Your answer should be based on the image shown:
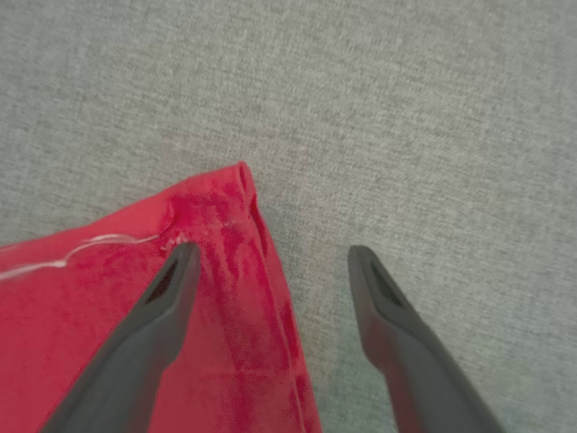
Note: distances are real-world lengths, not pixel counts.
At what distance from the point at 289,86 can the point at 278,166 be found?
27mm

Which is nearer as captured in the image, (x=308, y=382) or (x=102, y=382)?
(x=102, y=382)

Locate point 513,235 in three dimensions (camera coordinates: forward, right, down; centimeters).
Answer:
(12.3, 7.1, 0.6)

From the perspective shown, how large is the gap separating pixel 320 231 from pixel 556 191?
0.08 metres

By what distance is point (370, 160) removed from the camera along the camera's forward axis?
4.78 inches

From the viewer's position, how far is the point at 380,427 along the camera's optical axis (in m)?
0.12

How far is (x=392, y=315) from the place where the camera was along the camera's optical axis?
81 mm

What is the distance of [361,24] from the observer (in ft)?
0.41

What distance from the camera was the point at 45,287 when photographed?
0.369 ft

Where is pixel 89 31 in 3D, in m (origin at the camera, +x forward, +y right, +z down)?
(0.119, -0.067, -0.063)

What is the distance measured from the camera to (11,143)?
0.12m

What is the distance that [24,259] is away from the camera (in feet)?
0.37

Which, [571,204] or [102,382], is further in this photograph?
[571,204]

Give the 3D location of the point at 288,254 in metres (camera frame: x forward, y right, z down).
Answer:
(0.118, 0.000, 0.012)

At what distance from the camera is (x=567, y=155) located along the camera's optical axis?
0.412ft

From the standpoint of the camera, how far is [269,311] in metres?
0.11

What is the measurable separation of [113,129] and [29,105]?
3.0 centimetres

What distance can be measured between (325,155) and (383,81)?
0.03m

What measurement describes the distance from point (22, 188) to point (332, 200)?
0.10 m

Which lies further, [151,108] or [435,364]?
[151,108]
